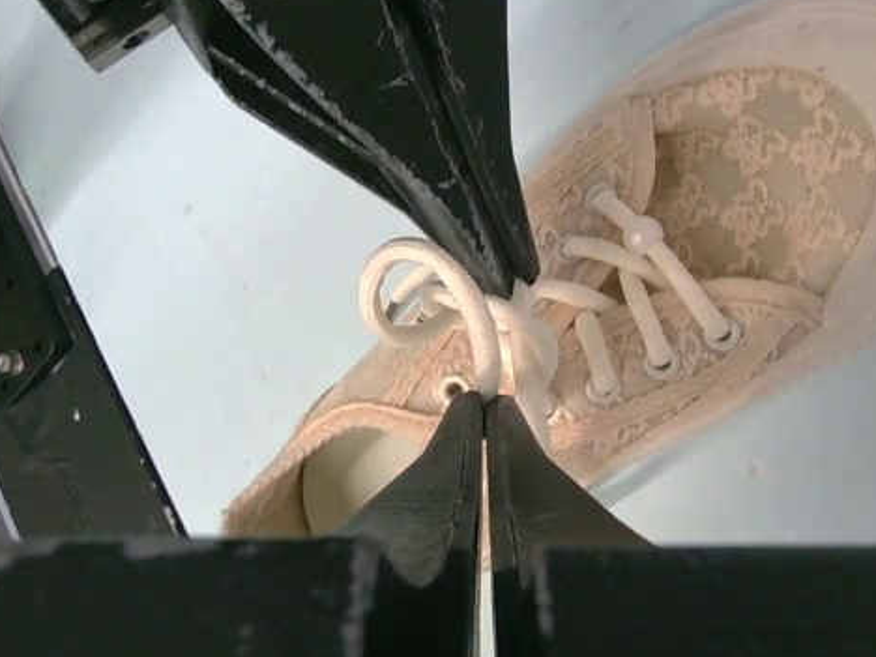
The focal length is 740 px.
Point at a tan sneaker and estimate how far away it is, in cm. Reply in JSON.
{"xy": [822, 146], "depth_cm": 16.9}
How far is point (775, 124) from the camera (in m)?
0.174
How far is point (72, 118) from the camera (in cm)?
36.9
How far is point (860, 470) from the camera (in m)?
0.212
